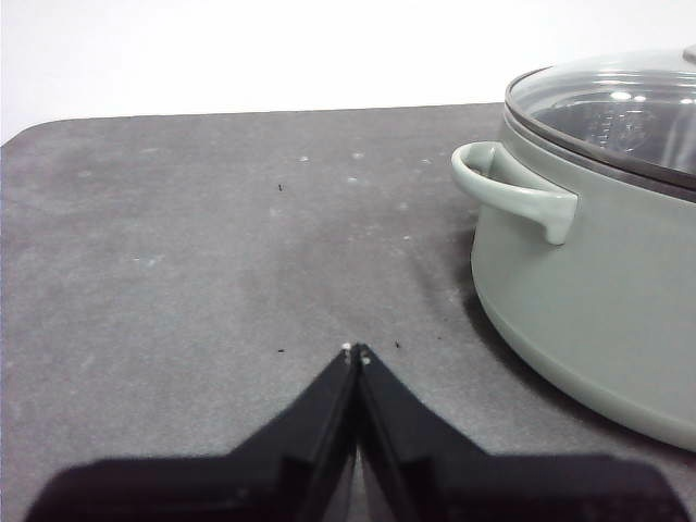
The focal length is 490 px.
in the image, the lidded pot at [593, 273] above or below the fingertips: above
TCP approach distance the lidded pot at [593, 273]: 8.4 cm
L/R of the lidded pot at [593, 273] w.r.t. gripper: right
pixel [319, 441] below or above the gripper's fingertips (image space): below
